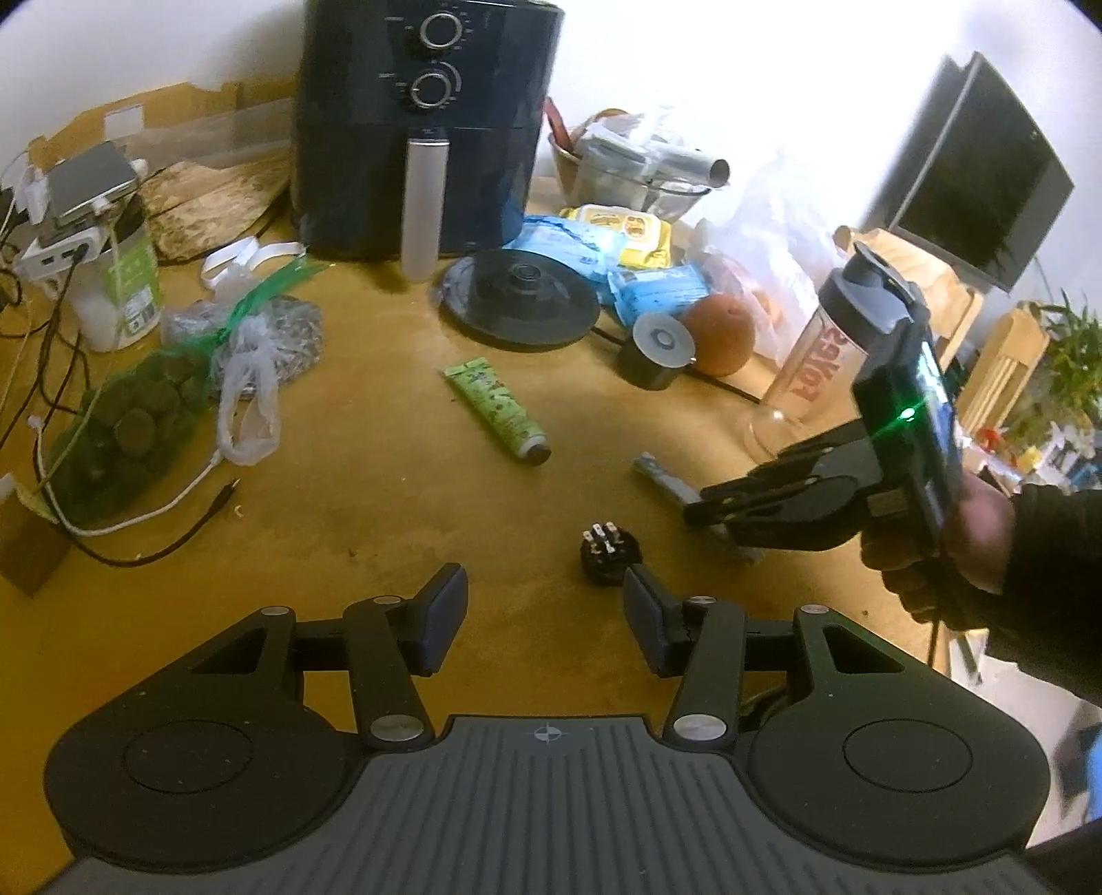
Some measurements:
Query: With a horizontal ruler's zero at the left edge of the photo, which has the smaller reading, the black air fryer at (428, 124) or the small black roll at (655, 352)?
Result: The black air fryer.
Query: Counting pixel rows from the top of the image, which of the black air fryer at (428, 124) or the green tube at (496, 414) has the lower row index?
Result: The black air fryer.
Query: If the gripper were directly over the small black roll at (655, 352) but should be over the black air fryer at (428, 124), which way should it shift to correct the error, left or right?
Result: Left.
